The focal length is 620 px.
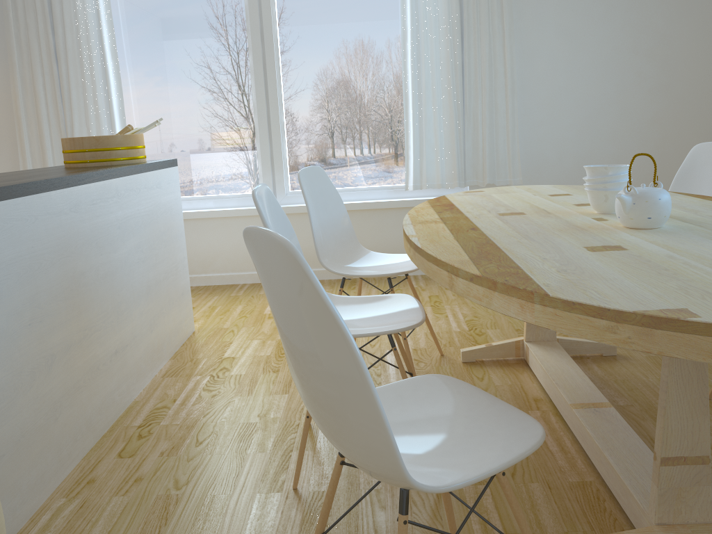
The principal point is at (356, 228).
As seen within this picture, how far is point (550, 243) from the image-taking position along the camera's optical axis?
162cm

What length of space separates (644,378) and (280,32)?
311 cm

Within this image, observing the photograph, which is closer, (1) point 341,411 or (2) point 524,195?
(1) point 341,411

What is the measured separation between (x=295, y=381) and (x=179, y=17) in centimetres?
365

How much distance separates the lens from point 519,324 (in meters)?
3.20

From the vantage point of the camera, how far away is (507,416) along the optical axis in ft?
4.03

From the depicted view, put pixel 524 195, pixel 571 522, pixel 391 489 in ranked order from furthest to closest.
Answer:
pixel 524 195 → pixel 391 489 → pixel 571 522

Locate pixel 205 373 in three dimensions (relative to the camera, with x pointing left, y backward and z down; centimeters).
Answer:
(68, -279, 66)

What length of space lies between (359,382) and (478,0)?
11.9 feet

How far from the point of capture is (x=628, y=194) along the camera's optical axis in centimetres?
173

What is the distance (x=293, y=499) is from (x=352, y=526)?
0.72 ft

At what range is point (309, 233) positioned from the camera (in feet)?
14.3

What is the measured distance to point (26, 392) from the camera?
5.87 feet

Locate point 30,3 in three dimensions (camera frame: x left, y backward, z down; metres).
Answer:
(2.16, -4.08, -1.49)

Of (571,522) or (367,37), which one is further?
(367,37)

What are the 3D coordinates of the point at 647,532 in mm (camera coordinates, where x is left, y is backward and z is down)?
(-675, -1424, 705)

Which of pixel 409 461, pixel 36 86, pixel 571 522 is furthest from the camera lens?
pixel 36 86

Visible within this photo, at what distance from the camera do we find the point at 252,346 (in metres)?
3.10

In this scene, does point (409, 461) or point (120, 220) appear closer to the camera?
point (409, 461)

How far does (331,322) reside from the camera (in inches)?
36.1

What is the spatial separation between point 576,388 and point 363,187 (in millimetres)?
2450

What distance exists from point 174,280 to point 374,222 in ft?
5.33

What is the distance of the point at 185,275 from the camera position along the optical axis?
3306 millimetres
